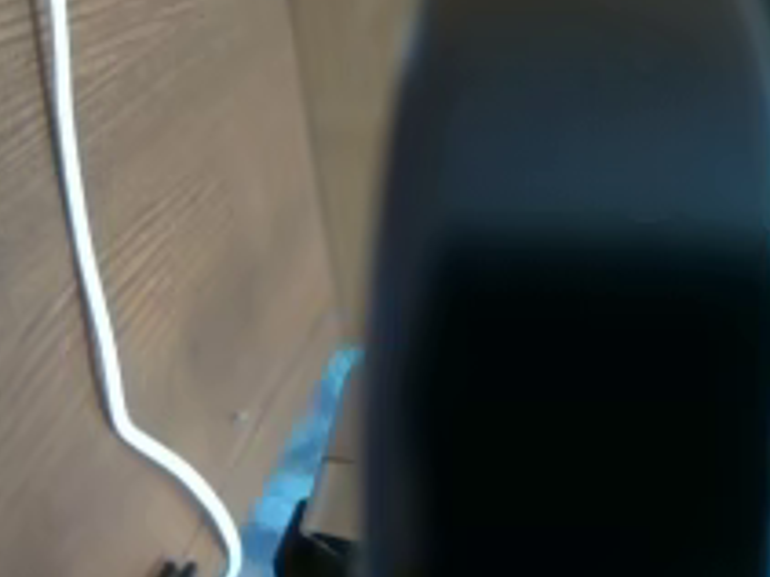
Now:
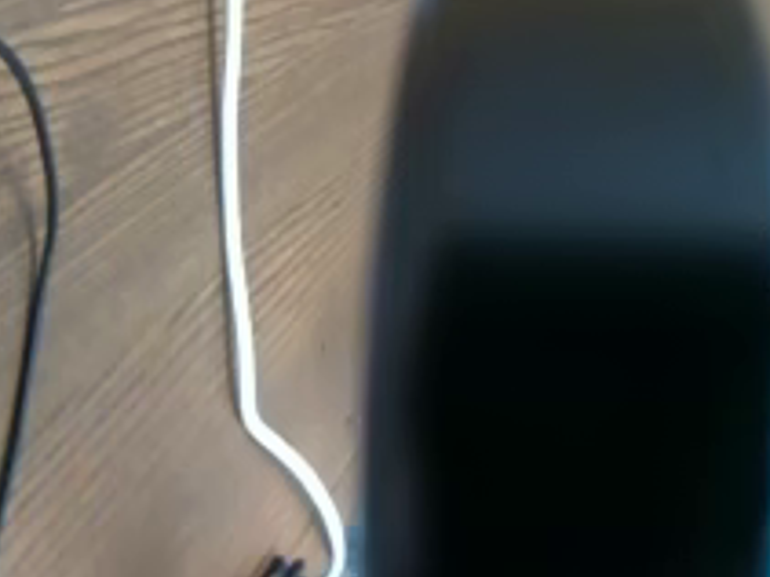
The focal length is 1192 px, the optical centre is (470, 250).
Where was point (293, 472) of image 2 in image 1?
[176, 475]
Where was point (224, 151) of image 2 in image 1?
[63, 155]
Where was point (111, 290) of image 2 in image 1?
out of view
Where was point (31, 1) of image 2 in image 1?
out of view
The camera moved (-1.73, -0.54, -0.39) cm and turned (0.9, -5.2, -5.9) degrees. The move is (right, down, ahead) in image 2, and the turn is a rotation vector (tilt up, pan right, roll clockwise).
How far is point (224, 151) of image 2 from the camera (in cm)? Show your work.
In image 1: (63, 155)
Lens distortion: small
With the camera's turn undone = (63, 155) rotated by (-0.9, 5.2, 5.9) degrees = (191, 141)
Shift in x = 191 − 224 = -33 px
Pixels from centre = 191 − 470 = -279 px
Depth = (focal length × move right − pixels from centre × move ahead) / shift = (1192 × (-1.73) − (-279) × (-0.39)) / (-33) = (-2062.16 − 108.81) / (-33) = -2170.97 / (-33) = 65.8 cm
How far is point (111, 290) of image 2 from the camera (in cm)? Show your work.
In image 1: out of view, so can't triangulate
Depth ≈ 55.4 cm
